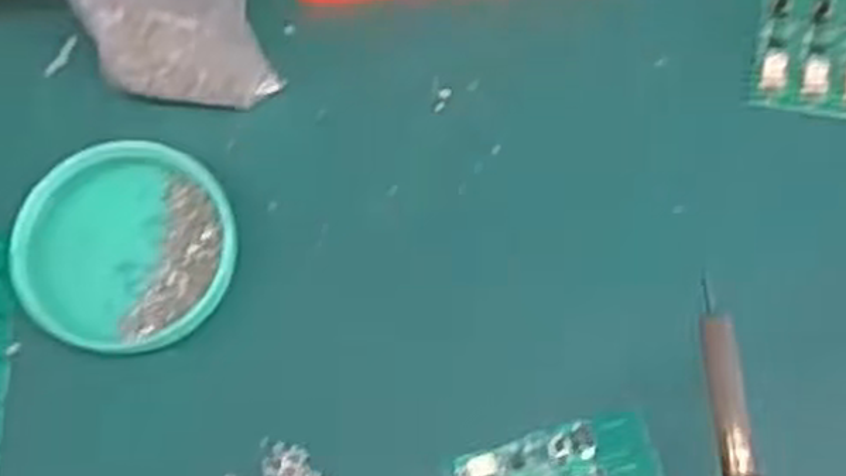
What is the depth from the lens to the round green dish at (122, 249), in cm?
34.0
